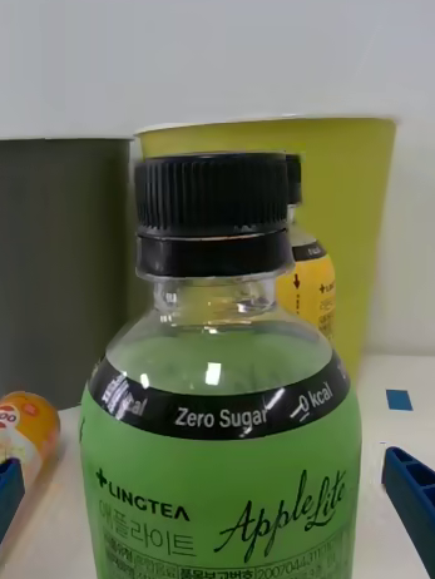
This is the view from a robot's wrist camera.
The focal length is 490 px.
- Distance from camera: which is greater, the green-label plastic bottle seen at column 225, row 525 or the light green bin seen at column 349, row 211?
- the light green bin
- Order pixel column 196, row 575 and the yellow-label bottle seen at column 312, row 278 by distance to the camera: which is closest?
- pixel column 196, row 575
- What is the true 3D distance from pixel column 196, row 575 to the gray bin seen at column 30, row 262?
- about 33.1 cm
